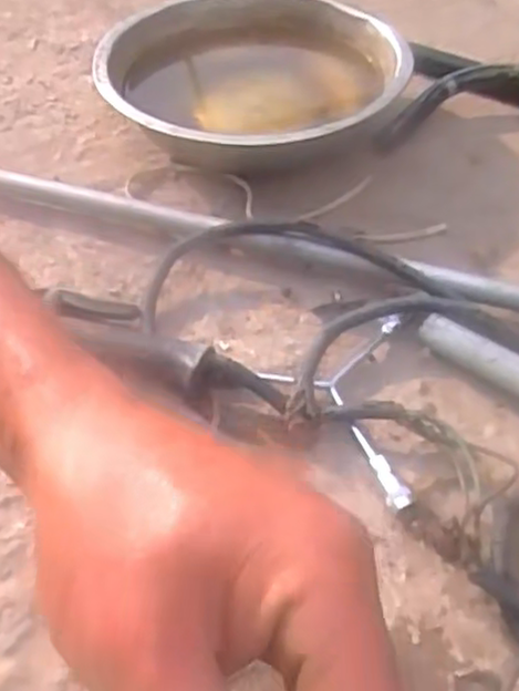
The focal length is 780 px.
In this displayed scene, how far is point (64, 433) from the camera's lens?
0.718ft

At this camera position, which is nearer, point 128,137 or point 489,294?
point 489,294

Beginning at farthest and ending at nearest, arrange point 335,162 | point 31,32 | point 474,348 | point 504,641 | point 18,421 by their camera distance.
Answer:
point 31,32
point 335,162
point 474,348
point 504,641
point 18,421

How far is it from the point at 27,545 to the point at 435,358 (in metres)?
0.399

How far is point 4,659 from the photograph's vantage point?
1.847 ft

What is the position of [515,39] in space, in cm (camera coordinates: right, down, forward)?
(39.8, -48.0, 121.4)

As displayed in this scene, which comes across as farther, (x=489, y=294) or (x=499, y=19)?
(x=499, y=19)

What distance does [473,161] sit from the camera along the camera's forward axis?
3.195 ft

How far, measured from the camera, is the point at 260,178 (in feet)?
3.078

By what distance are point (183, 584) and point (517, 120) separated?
993mm

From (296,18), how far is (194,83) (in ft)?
0.644

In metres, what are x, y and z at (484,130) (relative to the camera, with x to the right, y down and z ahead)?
(0.294, -0.285, 1.029)

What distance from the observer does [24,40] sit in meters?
1.199

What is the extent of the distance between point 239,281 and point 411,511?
308mm

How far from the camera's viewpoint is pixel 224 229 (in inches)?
32.70

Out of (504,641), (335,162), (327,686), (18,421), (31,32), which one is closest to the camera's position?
(327,686)

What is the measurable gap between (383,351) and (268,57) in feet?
1.737

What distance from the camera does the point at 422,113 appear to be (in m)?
1.037

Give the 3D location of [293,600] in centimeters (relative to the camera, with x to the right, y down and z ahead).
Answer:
(0.7, 5.7, 18.1)

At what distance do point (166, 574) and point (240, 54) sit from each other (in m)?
1.018

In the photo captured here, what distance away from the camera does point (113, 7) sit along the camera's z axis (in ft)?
4.272

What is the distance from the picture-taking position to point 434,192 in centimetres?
92.3

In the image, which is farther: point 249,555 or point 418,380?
point 418,380
